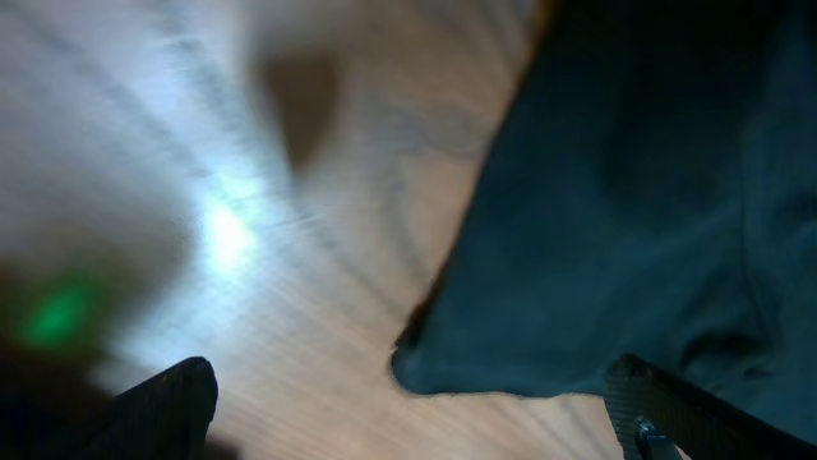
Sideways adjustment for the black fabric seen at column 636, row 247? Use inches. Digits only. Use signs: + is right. +3.6
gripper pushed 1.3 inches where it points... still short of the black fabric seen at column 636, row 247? yes
